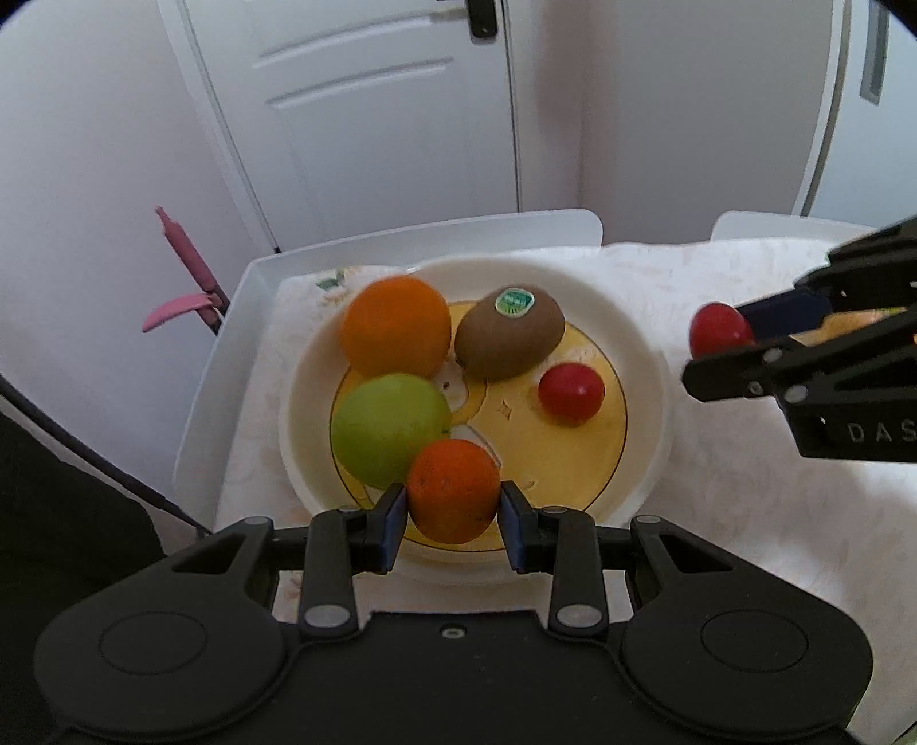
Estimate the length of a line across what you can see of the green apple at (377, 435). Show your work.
True size ~ 5.3 cm
Opposite edges: (345, 468), (430, 383)
Apparent size = sqrt((430 - 345)**2 + (468 - 383)**2) = 120 px
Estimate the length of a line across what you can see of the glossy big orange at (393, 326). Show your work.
True size ~ 5.9 cm
Opposite edges: (340, 326), (451, 327)
Apparent size = sqrt((451 - 340)**2 + (327 - 326)**2) = 111 px
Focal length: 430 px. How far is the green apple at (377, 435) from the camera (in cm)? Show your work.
Depth = focal length * true size / apparent size = 430 * 5.3 / 120 = 19.0 cm
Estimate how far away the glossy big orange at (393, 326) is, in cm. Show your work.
Depth = focal length * true size / apparent size = 430 * 5.9 / 111 = 22.9 cm
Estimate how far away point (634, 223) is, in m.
0.83
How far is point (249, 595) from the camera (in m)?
0.07
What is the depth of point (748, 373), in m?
0.12
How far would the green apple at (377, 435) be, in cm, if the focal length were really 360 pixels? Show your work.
Depth = focal length * true size / apparent size = 360 * 5.3 / 120 = 15.9 cm
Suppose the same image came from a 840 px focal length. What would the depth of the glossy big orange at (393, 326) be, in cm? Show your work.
Depth = focal length * true size / apparent size = 840 * 5.9 / 111 = 44.6 cm
